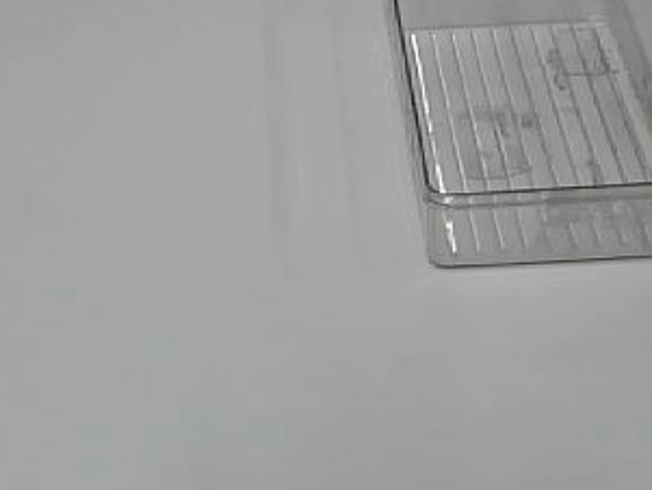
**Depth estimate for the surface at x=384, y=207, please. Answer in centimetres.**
50.5

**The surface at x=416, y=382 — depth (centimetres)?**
43.6

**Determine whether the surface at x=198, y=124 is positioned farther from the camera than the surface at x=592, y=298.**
Yes

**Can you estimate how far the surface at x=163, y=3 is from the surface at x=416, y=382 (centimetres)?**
29.3

